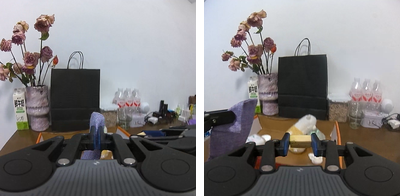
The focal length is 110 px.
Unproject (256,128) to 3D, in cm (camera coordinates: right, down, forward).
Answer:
(-19.2, 12.8, 43.6)

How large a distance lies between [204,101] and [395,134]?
1835 mm

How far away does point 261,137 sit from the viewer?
0.34 m

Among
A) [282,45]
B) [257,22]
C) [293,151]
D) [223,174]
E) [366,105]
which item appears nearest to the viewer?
[223,174]

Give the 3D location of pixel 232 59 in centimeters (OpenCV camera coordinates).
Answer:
(-36.9, -21.7, 49.9)

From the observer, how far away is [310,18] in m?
0.55

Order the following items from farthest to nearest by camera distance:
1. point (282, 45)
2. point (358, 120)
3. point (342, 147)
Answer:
1. point (282, 45)
2. point (358, 120)
3. point (342, 147)

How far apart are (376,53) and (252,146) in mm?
680

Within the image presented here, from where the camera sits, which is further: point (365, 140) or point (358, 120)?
point (358, 120)

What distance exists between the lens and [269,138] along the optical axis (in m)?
0.37

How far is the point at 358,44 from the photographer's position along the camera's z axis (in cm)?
51.0

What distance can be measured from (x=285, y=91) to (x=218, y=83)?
0.81 metres

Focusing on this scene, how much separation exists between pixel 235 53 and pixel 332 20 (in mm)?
747

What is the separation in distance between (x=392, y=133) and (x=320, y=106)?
391 millimetres

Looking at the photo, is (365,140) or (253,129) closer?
(365,140)

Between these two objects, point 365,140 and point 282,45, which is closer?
point 365,140

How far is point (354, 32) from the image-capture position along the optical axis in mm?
498

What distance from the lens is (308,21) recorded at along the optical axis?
1.819 ft

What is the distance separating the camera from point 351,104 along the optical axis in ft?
1.65

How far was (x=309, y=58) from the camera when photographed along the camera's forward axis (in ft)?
1.66

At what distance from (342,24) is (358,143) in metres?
0.61

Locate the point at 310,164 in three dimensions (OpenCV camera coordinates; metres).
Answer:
(0.026, 0.185, 0.275)

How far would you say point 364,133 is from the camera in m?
0.42
